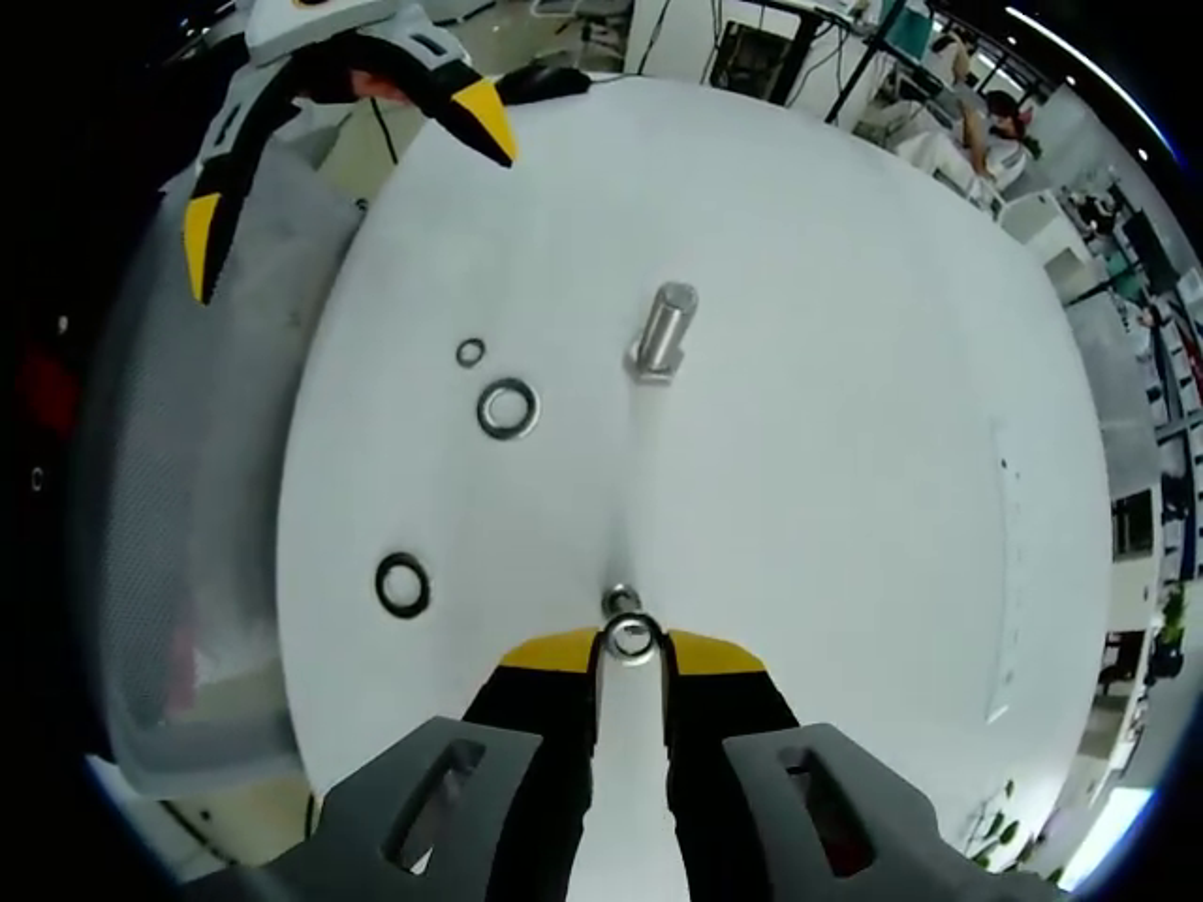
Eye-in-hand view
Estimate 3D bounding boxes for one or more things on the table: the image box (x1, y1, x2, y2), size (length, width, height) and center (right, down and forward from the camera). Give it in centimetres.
1. silver metal bolt: [628, 282, 697, 383], [2.7, 2.3, 6.6], [3.2, -5.5, 19.4] cm

